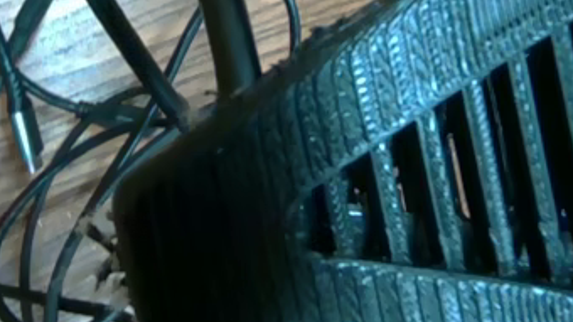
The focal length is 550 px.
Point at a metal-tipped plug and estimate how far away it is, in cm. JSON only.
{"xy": [24, 117], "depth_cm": 24.6}
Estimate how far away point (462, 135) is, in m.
0.052
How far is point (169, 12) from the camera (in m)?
0.279
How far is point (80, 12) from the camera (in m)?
0.261
